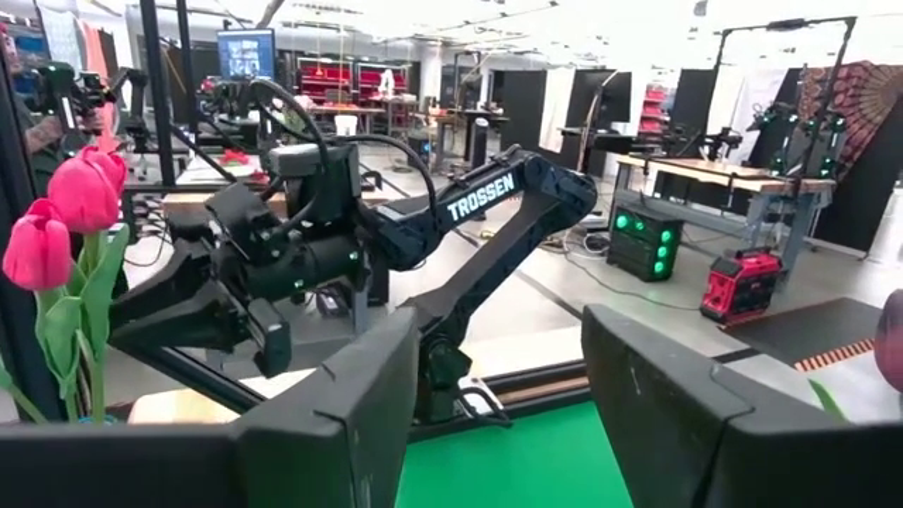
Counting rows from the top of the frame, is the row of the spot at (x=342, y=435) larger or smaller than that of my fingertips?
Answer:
Larger
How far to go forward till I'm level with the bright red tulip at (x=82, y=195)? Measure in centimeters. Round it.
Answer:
About 19 centimeters
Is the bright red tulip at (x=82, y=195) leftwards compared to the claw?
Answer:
Yep
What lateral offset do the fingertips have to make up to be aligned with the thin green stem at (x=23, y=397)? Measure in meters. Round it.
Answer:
Left 0.35 meters
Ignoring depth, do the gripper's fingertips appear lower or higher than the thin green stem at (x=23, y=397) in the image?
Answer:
Higher
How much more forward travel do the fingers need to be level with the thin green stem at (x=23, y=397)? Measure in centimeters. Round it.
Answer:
About 20 centimeters
